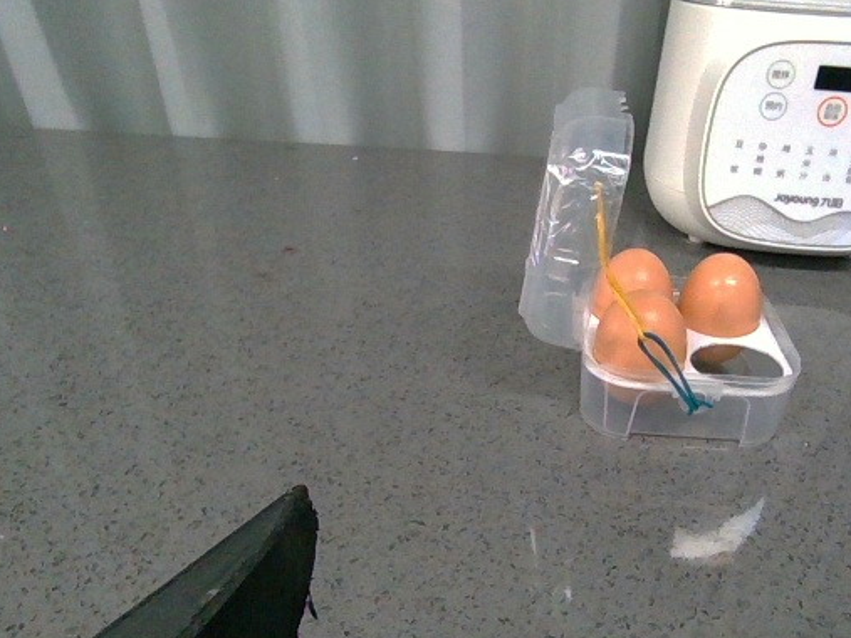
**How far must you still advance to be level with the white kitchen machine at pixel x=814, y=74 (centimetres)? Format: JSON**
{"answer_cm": 37.7}

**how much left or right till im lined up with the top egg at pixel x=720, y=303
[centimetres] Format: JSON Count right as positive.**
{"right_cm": 8.7}

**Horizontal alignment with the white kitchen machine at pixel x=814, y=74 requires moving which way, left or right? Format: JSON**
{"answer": "right"}

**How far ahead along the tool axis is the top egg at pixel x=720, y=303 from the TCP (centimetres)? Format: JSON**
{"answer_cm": 22.7}

